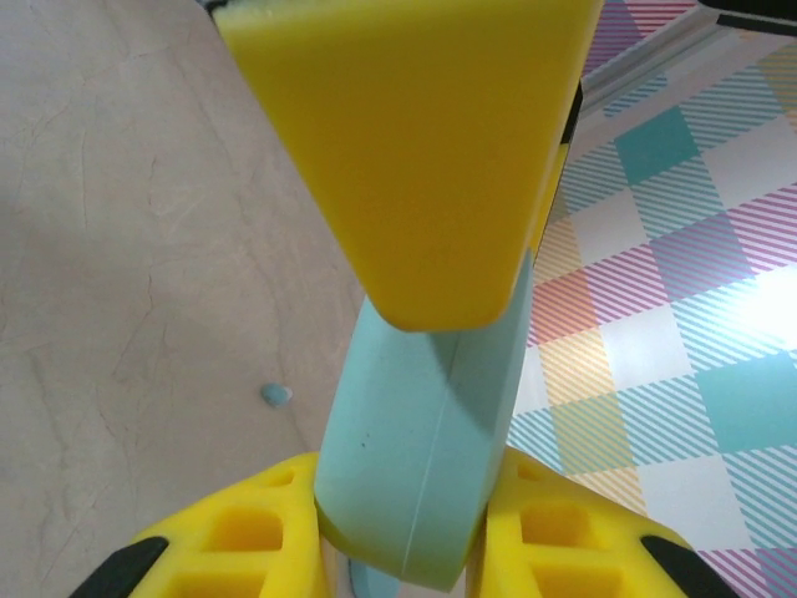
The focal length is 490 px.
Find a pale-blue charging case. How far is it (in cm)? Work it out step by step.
Position in the image: (424, 436)
Opposite edges: (339, 383), (509, 428)
Size in the image = sqrt((509 - 339)^2 + (428 - 383)^2) = 176 px
True size ≈ 2.5 cm
Depth = focal length * true size / size in the image = 490 * 2.5 / 176 = 7.0 cm
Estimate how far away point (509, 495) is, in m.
0.074
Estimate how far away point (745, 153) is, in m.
0.579
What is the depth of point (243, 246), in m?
0.460
